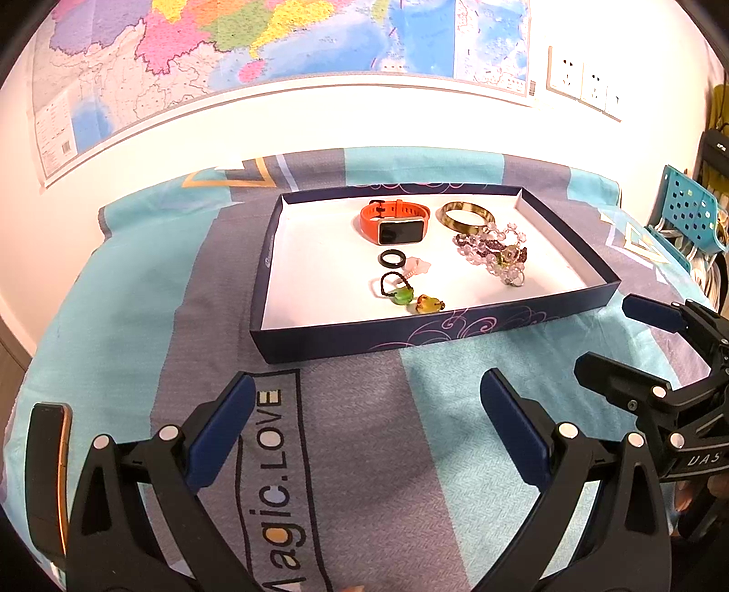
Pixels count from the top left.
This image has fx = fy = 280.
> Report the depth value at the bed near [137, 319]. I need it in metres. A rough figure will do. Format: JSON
{"result_m": 0.19}
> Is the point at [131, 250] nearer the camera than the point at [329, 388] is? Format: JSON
{"result": false}
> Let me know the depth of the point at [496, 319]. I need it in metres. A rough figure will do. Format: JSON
{"result_m": 0.17}
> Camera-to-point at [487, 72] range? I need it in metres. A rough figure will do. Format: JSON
{"result_m": 0.29}
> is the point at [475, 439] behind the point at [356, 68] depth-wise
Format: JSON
{"result": false}
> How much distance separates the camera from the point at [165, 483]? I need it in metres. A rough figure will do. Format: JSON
{"result_m": 0.04}
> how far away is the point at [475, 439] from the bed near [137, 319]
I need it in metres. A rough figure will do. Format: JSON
{"result_m": 0.28}
